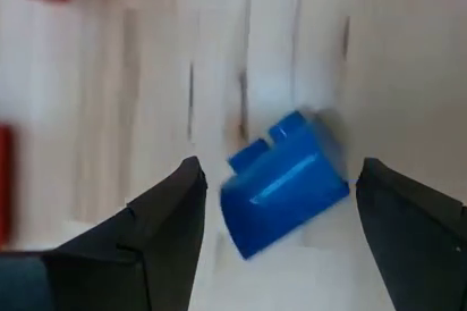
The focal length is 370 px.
Prompt: Tell me the distance from the viewpoint to the squarish block seen at x=282, y=183.
A: 105 mm B: 55 mm
Response: A

